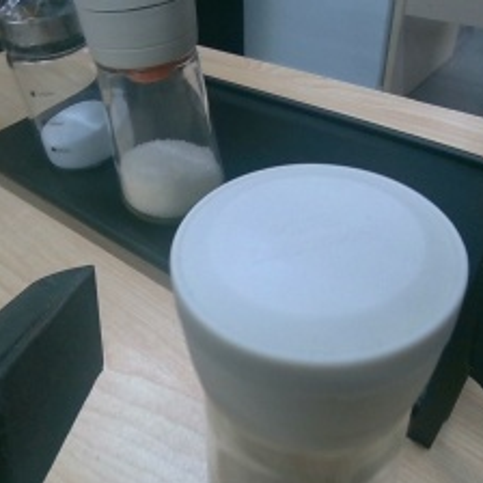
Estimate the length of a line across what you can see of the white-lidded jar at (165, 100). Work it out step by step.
True span ~ 5.5 cm
Edge pixels: (107, 115), (206, 91)
Span in pixels = sqrt((206 - 107)**2 + (115 - 91)**2) = 102 px
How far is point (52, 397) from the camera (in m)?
0.078
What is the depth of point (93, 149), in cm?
33.7
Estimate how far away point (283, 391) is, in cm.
7.9
